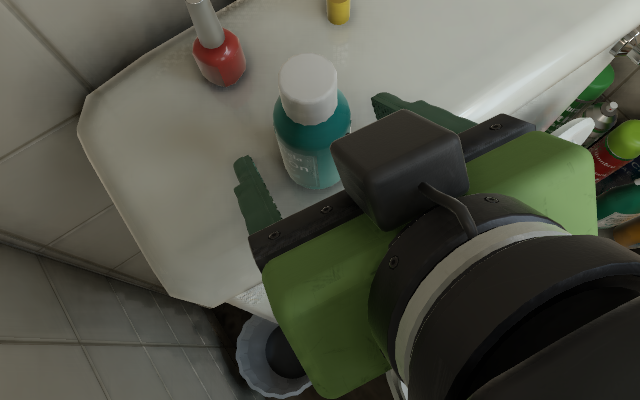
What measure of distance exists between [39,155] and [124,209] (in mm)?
133

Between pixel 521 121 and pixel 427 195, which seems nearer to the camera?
pixel 427 195

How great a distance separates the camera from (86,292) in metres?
0.545

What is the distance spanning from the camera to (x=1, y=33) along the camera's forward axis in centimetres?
27.8

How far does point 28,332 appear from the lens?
390 millimetres

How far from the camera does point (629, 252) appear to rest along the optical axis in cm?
9.9

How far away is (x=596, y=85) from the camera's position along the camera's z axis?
2.528 ft

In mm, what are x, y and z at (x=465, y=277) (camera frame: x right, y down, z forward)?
(33, 18, 105)

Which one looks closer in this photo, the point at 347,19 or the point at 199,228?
the point at 199,228

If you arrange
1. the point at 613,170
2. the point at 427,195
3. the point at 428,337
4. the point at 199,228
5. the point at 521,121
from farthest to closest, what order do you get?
1. the point at 613,170
2. the point at 199,228
3. the point at 521,121
4. the point at 427,195
5. the point at 428,337

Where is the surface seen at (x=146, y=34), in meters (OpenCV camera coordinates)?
(-0.130, -0.124, 0.344)

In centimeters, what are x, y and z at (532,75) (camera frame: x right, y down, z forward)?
(15.0, -8.8, 32.3)

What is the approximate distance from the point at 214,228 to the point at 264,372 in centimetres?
82.6

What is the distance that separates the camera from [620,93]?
825mm

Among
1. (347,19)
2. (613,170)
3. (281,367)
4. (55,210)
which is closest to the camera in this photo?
(347,19)

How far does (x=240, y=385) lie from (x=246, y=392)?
2.4cm

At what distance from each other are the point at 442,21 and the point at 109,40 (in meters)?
0.242

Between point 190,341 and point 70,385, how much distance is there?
42.8 cm

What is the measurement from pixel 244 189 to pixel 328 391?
0.113 m

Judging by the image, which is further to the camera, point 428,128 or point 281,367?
point 281,367

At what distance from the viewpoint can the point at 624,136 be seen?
73.3 centimetres

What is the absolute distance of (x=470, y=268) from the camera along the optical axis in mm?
108

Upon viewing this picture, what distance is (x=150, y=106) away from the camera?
32.3 centimetres
